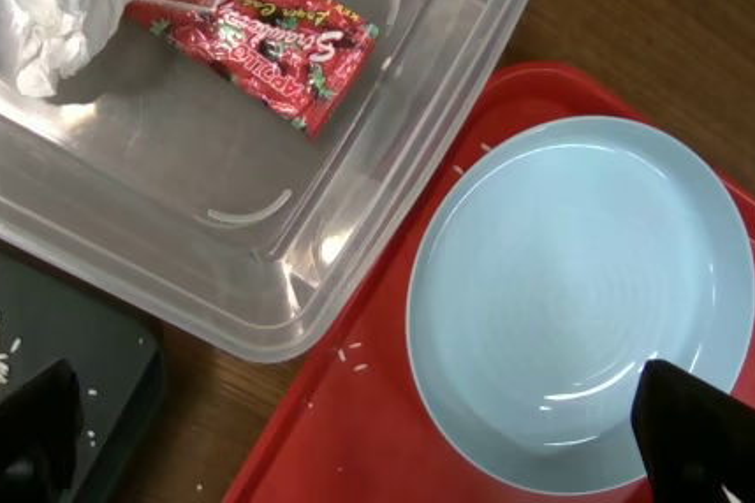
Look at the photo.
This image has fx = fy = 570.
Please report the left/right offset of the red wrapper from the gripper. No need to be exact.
Left: 5cm

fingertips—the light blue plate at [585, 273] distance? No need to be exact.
Approximately 23cm

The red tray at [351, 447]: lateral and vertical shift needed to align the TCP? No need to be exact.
Left: 1cm; down: 16cm

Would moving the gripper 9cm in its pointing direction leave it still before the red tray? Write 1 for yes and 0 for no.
1

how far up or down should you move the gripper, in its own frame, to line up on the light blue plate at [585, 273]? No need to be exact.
Down: 10cm

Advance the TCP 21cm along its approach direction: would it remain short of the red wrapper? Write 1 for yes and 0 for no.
0

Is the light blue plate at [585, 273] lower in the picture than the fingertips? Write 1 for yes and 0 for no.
0

